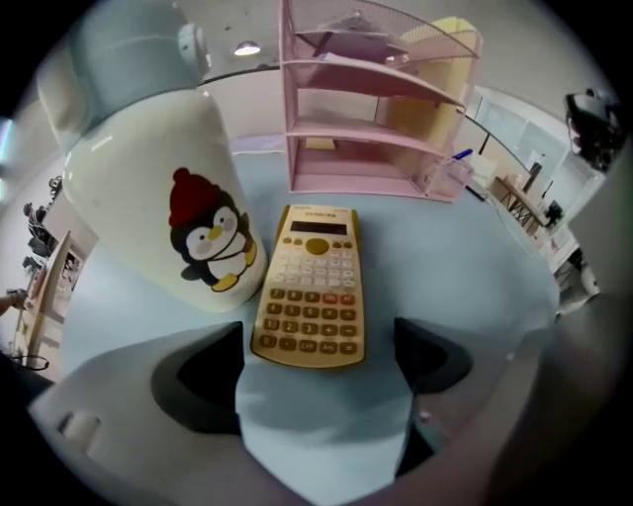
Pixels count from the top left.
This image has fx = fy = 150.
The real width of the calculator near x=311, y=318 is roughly 0.068 meters.
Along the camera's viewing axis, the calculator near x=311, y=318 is 0.086 meters out.
